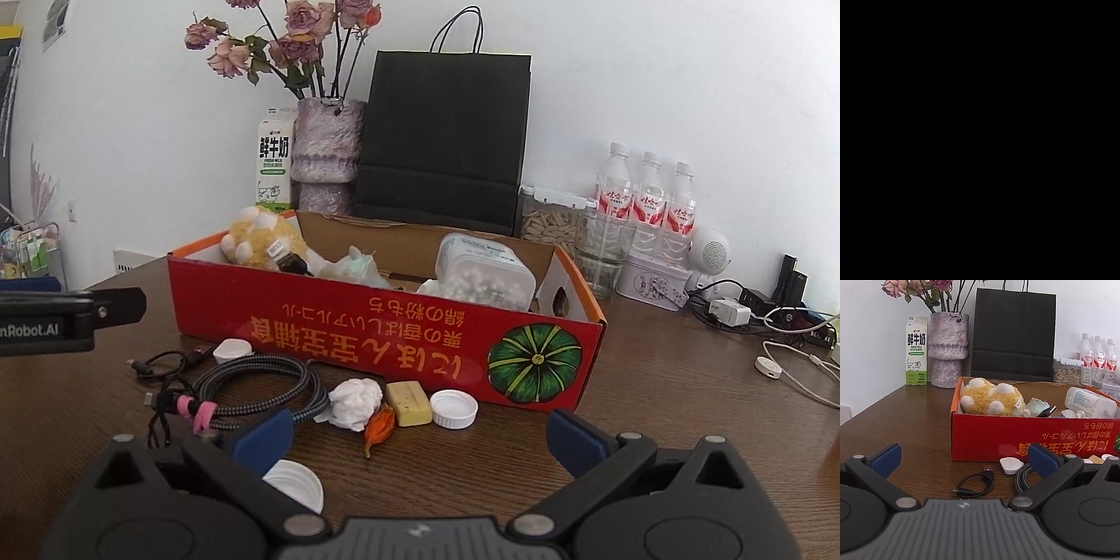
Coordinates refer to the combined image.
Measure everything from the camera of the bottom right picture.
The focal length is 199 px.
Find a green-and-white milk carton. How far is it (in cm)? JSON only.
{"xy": [916, 350], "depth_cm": 62.5}
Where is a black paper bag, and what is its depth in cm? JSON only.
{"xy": [1014, 335], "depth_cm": 56.5}
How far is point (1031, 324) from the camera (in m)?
0.547
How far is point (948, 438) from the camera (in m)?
0.322
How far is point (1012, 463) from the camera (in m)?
0.236
